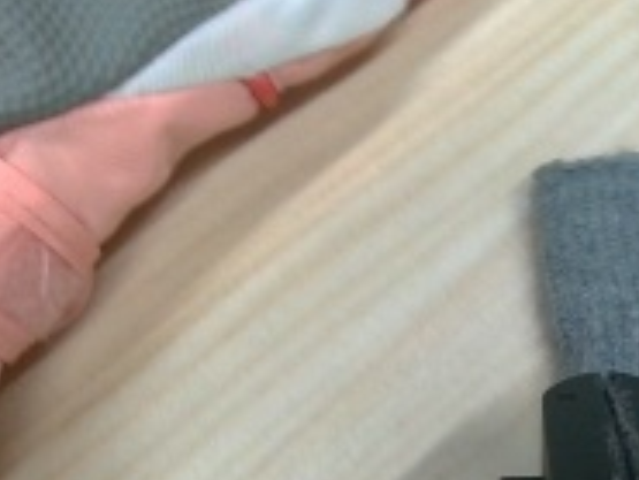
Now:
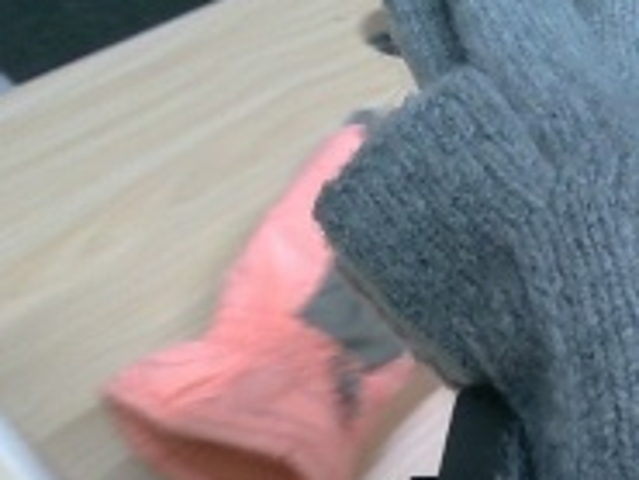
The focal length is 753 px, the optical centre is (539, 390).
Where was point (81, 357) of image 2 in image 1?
out of view
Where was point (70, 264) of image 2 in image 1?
out of view
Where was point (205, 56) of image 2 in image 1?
out of view
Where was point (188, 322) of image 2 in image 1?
out of view
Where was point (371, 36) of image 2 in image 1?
out of view
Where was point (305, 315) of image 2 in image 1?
out of view
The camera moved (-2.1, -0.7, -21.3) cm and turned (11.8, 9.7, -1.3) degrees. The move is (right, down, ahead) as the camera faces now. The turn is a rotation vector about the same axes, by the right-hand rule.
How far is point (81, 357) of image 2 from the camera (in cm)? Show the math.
In image 1: out of view, so can't triangulate
Estimated depth ≈ 32.2 cm
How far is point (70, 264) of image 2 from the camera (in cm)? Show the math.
In image 1: out of view, so can't triangulate
Estimated depth ≈ 34.2 cm
